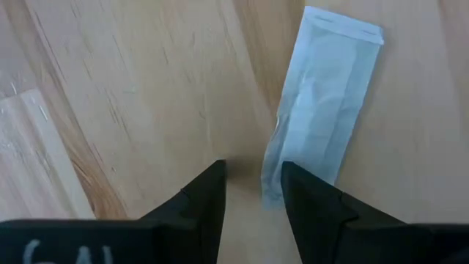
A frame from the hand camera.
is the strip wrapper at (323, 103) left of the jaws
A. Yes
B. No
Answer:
B. No
